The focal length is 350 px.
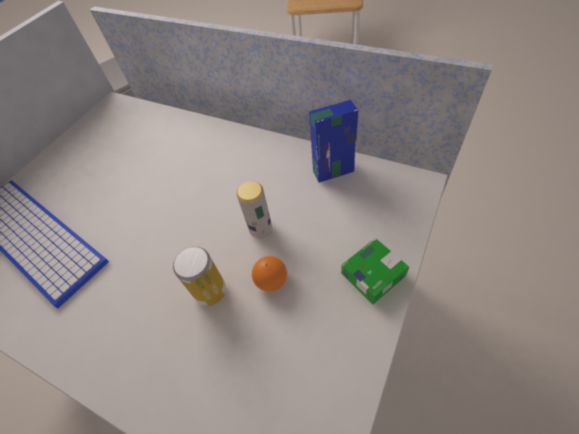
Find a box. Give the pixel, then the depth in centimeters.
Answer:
(334,139), 75.3 centimeters

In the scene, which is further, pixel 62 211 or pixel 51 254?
pixel 62 211

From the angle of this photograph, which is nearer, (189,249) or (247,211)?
(189,249)

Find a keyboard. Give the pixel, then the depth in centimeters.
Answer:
(44, 247), 80.0 centimeters

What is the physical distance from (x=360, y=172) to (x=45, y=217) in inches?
30.00

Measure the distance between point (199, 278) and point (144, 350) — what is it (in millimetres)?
191

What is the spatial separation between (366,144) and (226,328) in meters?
0.613

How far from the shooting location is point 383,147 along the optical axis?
0.960 meters

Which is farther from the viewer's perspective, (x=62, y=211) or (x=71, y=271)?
(x=62, y=211)

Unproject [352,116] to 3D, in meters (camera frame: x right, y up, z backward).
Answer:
(0.128, 0.203, -0.719)

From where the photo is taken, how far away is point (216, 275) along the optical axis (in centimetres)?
64.4

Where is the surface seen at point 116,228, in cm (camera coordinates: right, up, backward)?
(-40.3, -2.6, -82.9)

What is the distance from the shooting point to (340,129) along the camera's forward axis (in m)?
0.735

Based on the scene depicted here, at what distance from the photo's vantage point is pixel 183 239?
0.792 metres

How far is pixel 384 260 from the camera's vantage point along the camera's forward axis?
2.199 ft

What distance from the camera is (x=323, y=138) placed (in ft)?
2.431

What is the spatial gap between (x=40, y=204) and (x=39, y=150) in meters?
0.228

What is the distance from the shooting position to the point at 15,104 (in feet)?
3.031

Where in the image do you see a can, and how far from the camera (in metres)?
[255, 209], 0.686 metres

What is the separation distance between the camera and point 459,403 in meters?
1.223
